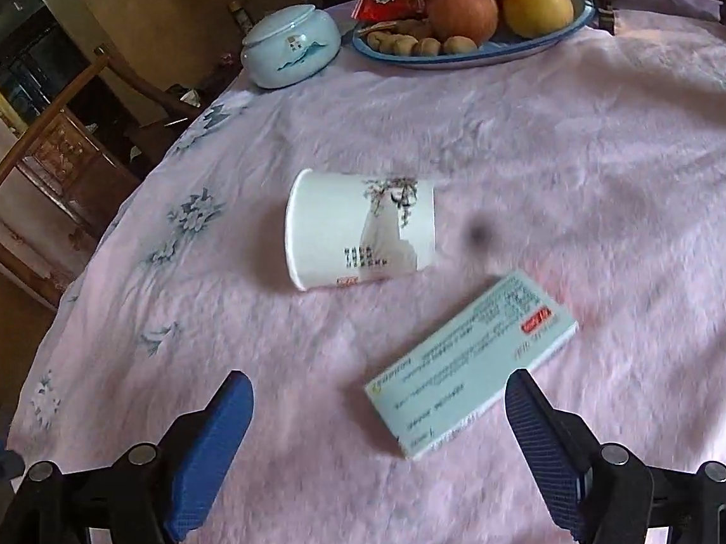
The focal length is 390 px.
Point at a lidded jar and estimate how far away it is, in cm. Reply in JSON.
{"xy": [291, 45], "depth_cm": 41.3}
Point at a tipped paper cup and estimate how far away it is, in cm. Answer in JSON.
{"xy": [361, 238], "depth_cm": 21.1}
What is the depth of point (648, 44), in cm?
29.1
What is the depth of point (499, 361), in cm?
17.3
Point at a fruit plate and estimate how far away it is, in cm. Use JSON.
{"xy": [583, 16], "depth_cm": 31.6}
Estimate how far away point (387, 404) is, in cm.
18.0
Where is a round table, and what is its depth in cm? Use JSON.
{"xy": [665, 235], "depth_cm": 18.5}
